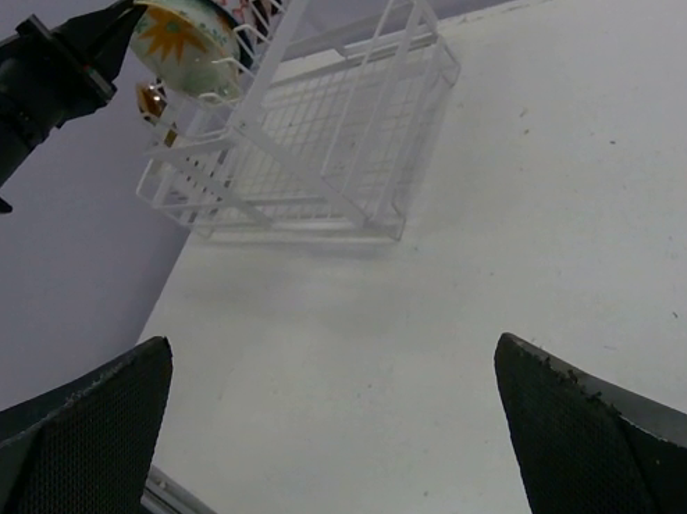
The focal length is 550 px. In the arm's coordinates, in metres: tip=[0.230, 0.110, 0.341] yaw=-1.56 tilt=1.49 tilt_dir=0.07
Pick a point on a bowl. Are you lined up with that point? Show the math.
Bowl: pixel (181, 34)
Spot straight below the gripper: (649, 507)
Offset right in the picture ≈ -0.208 m
Offset up in the picture ≈ 0.381 m
Picture right, in the arm's axes = (cos(yaw), sin(yaw)) = (cos(-1.56), sin(-1.56)) = (0.011, -1.000)
Picture up, in the arm's axes = (-sin(yaw), cos(yaw)) = (1.000, 0.011)
Move = offset right × picture right + offset up × picture up = -0.208 × (0.011, -1.000) + 0.381 × (1.000, 0.011) = (0.379, 0.212) m
Goal = tip + move = (0.230, 0.110) + (0.379, 0.212) = (0.609, 0.322) m
Length of the move = √(0.379² + 0.212²) = 0.434 m
Lined up (within 0.02 m)? 0.434 ≥ 0.02, so no
